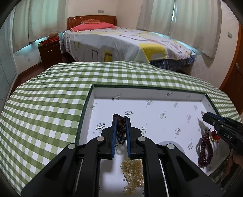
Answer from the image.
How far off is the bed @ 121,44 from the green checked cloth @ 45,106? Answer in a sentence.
Measured in 3D, the distance from the green checked cloth @ 45,106 to the bed @ 121,44 is 430 mm.
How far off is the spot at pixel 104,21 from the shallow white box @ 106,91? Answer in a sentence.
Measured in 3D, the distance from the shallow white box @ 106,91 to the spot at pixel 104,21 is 2617 mm.
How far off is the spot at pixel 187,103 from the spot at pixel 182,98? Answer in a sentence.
Measured in 3D, the distance from the spot at pixel 182,98 to the spot at pixel 187,103 is 24 mm.
